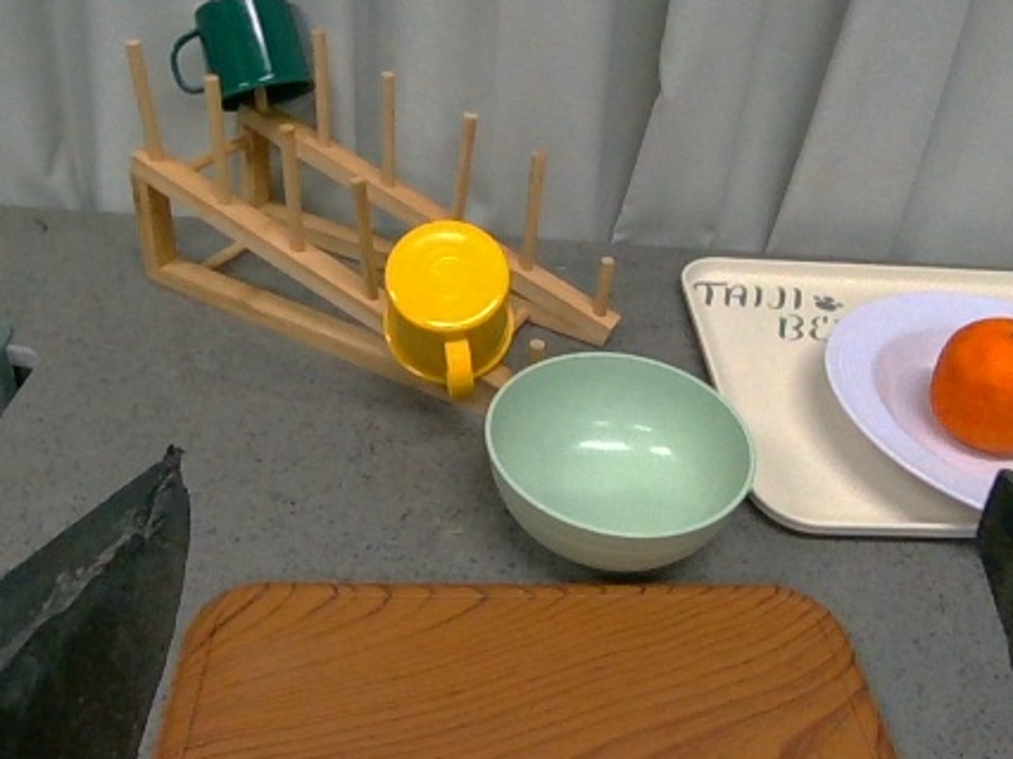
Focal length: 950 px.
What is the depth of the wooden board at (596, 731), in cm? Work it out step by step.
Physical size ≈ 30.4 cm
Opposite edges: (160, 731), (885, 731)
Size in pixels = 885 - 160 = 725 px
Distance = focal length * physical size / size in pixels = 950 * 30.4 / 725 = 39.8 cm
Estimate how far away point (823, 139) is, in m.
0.702
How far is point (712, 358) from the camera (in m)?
0.633
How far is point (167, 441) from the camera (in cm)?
54.7
